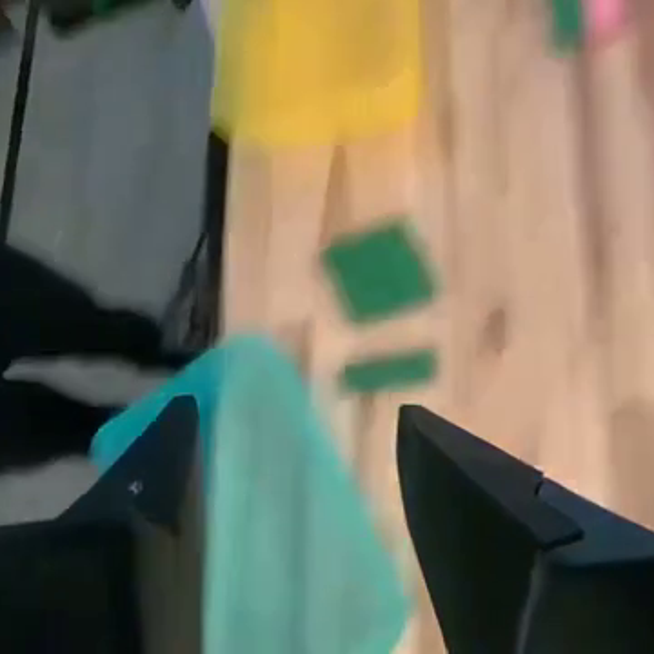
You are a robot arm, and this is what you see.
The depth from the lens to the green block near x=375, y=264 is 49.9 cm.
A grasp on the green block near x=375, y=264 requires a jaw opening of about 7.7 cm.
